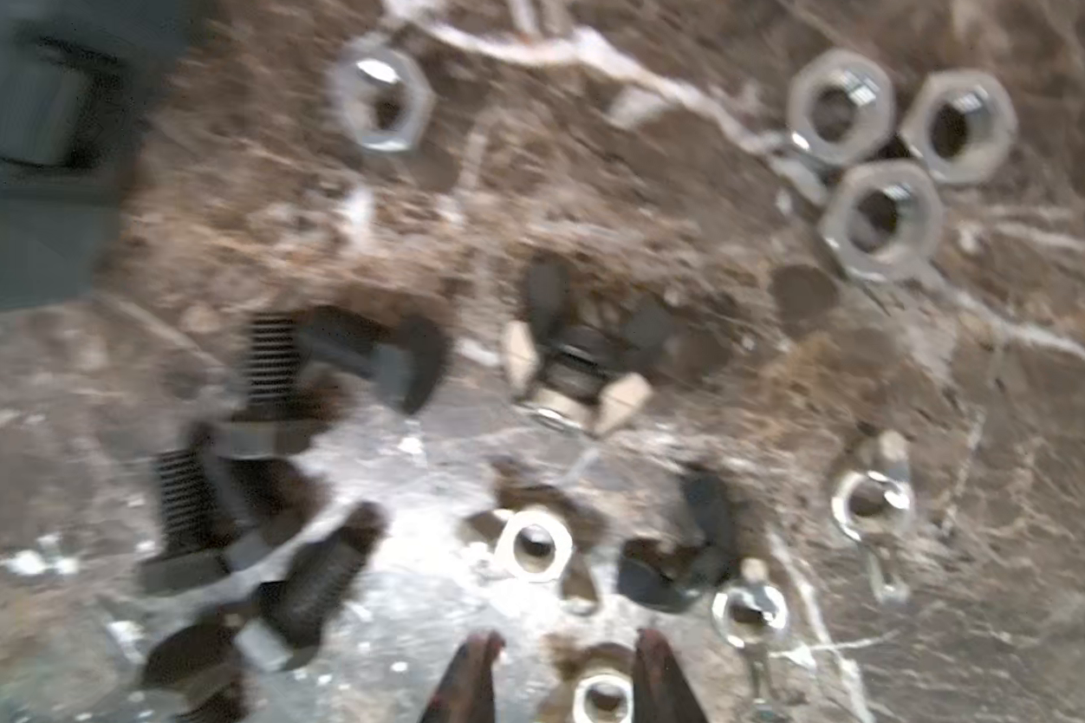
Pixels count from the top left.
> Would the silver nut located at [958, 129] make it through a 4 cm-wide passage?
yep
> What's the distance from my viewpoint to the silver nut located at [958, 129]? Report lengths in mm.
131 mm
